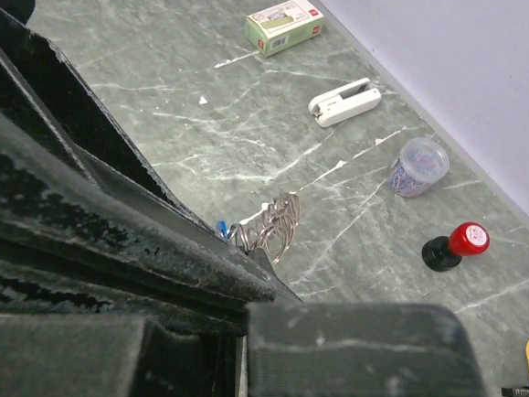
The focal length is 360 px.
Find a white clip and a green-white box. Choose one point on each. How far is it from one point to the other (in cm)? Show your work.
White clip: at (352, 100), depth ~ 49.5 cm
Green-white box: at (277, 28), depth ~ 52.1 cm
Difference in the image plane ~ 15.2 cm
Depth difference = 52.1 - 49.5 = 2.6 cm
Total distance = sqrt(difference in the image plane**2 + depth difference**2) = sqrt(15.2**2 + 2.6**2) = 15.4 cm
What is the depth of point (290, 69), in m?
0.541
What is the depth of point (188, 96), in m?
0.495
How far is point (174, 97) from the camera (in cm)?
49.2
